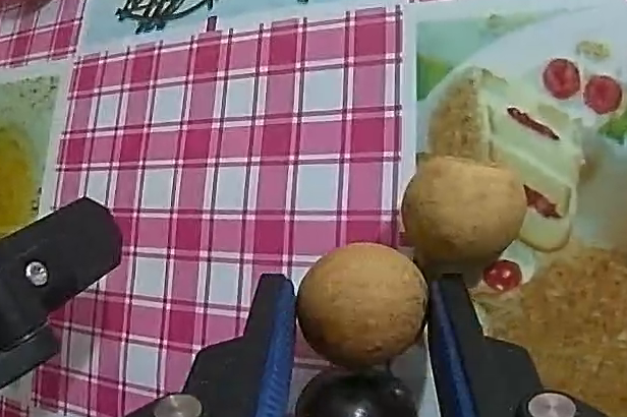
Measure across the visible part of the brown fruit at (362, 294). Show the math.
Physical span ≈ 2.5 cm
Endpoints: (362, 243), (362, 368)
Span in the image = 368 − 243 = 125 px
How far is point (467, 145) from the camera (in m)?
0.151
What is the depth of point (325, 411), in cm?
12.3
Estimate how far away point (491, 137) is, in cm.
14.9
